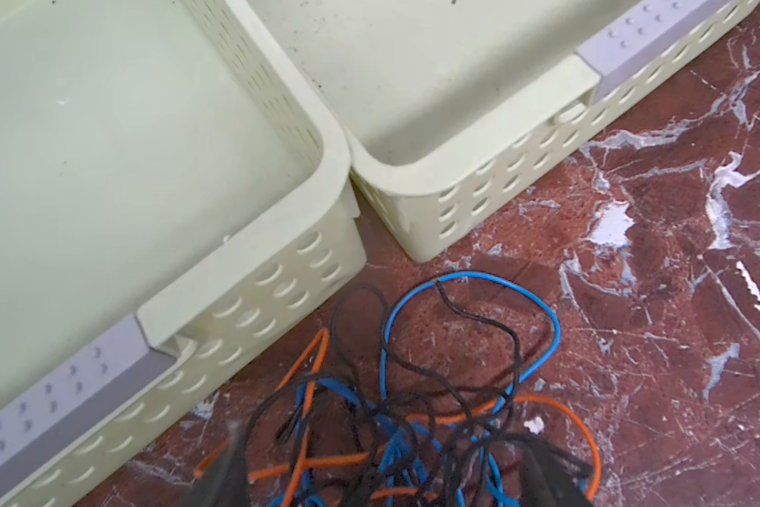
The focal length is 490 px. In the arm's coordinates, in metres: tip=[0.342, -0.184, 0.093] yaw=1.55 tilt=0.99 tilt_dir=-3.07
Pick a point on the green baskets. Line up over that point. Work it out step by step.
Green baskets: pixel (329, 162)
Spot straight below the gripper: (416, 479)
Gap right in the image ≈ -0.013 m
Gap up in the image ≈ 0.065 m
Image right, in the arm's axes = (cos(yaw), sin(yaw)) = (cos(1.55), sin(1.55)) = (0.021, 1.000)
Image up, in the arm's axes = (-sin(yaw), cos(yaw)) = (-1.000, 0.021)
Move = gap right × image right + gap up × image up = -0.013 × (0.021, 1.000) + 0.065 × (-1.000, 0.021) = (-0.065, -0.012) m
Target = tip + move = (0.342, -0.184) + (-0.065, -0.012) = (0.277, -0.196) m
Length of the move = √((-0.065)² + (-0.012)²) = 0.066 m
Lined up already (within 0.02 m)? 0.066 ≥ 0.02, so no
